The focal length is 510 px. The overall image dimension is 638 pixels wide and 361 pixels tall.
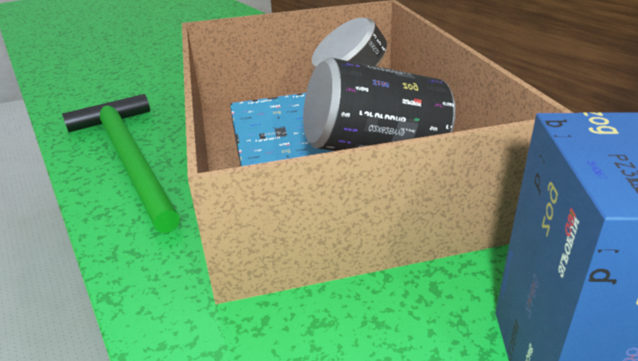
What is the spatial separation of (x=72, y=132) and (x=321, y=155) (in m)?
0.463

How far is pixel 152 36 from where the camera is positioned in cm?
103.5

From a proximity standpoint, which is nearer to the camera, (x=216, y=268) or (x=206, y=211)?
(x=206, y=211)

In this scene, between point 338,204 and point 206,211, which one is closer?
point 206,211

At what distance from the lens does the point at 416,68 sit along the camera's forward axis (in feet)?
2.206

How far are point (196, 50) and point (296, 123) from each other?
0.767 feet

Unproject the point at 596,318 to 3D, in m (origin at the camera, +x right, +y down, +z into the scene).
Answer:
(0.132, 0.066, 0.242)

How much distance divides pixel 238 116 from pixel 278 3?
4.329 ft

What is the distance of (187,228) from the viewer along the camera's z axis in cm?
49.2

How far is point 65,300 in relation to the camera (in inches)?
52.58

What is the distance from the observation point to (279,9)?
1751 mm

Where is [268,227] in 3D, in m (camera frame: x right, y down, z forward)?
(-0.038, 0.035, 0.379)

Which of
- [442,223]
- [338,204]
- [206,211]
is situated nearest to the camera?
[206,211]

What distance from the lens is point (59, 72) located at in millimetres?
877

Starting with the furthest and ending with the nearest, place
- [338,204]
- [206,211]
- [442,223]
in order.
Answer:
[442,223], [338,204], [206,211]

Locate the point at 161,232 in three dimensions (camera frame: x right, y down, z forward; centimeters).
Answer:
(-15.0, 5.0, 48.3)

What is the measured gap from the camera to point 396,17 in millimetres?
711

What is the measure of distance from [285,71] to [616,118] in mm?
513

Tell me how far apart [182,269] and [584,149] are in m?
0.329

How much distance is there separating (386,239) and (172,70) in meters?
0.592

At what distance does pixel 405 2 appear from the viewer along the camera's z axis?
3.939 feet

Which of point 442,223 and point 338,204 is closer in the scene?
point 338,204

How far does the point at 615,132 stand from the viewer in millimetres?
270
